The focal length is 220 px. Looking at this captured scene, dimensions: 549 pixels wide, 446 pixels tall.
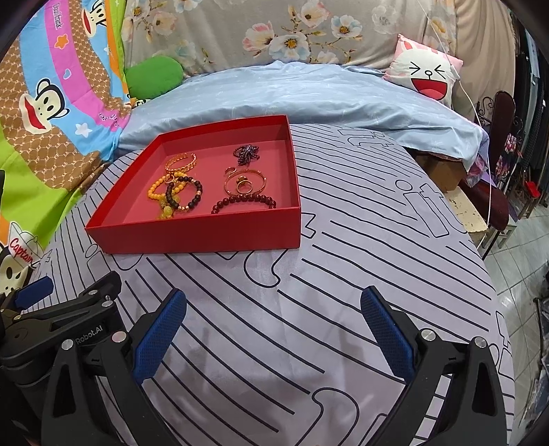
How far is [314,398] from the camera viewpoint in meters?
0.11

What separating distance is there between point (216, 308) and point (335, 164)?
0.799 ft

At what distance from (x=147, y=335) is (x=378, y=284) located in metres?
0.17

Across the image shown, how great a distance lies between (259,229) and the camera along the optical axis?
0.586ft

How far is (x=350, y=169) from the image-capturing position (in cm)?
28.5

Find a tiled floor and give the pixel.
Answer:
(524, 292)

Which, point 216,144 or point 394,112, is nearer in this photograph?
point 216,144

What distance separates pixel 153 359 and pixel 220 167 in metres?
0.29

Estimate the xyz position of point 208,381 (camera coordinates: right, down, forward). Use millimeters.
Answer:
(-49, 116, 123)

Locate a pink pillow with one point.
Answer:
(430, 74)

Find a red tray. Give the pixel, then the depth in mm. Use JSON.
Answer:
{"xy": [203, 233], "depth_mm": 182}

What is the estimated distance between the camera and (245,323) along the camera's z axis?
15.5cm

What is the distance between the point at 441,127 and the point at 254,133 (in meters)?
0.52

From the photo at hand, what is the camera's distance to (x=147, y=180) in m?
0.32

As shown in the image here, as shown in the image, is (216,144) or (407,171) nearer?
(407,171)

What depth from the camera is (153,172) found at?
32.9 cm

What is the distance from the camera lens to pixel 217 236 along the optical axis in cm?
18.5

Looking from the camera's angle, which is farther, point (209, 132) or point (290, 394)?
point (209, 132)

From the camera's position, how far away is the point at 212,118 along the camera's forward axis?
47.0 cm

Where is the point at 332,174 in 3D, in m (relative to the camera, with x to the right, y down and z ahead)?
(0.077, -0.065, 0.278)
